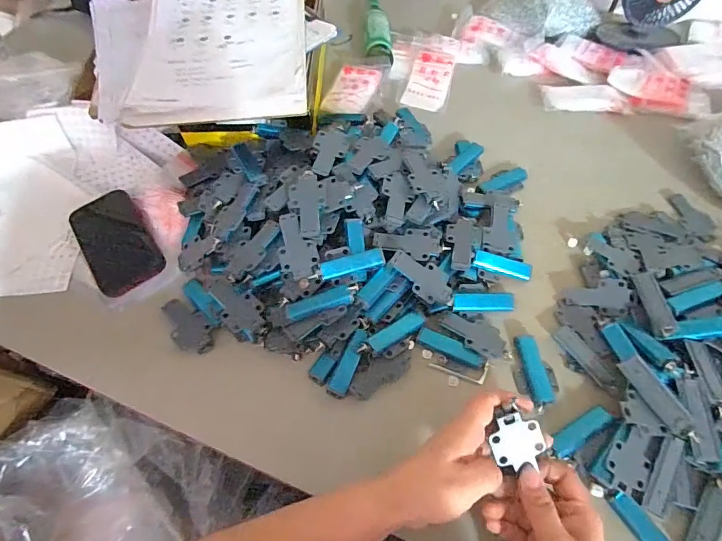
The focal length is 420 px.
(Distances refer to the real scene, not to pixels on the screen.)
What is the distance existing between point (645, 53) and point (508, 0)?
0.873 ft

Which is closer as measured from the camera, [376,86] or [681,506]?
[681,506]

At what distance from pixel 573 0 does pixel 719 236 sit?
48.3 cm

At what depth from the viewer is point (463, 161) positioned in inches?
23.92

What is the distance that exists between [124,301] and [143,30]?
14.94 inches

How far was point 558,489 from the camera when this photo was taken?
1.163 ft

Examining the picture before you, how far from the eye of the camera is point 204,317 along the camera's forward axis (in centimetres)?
48.4

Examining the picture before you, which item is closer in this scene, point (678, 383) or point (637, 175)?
point (678, 383)

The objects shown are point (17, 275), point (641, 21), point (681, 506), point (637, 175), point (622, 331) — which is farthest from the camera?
point (641, 21)

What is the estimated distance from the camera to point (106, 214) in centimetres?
56.7

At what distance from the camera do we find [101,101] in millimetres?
541

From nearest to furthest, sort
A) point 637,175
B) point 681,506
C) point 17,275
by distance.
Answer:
point 681,506
point 17,275
point 637,175

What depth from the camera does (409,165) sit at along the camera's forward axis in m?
0.525

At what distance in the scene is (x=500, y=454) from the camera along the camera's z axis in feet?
1.147

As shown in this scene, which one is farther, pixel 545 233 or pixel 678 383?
pixel 545 233

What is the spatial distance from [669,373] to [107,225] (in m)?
0.679

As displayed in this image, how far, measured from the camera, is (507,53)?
762 mm

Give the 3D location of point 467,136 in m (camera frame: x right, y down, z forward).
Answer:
(0.166, -0.209, 0.659)

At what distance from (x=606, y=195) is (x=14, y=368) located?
0.986 m

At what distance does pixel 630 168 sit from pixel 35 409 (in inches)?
42.29

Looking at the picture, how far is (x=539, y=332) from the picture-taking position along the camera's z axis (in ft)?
1.586

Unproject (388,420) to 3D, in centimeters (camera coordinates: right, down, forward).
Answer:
(3.0, 16.3, 45.9)

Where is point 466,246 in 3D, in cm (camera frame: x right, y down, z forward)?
(12.9, -2.9, 51.7)
